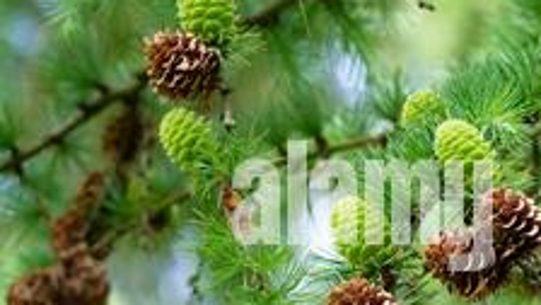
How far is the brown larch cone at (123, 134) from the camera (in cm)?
147.8
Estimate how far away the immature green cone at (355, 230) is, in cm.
119.1
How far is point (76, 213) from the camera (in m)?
1.45
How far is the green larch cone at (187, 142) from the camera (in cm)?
121.6
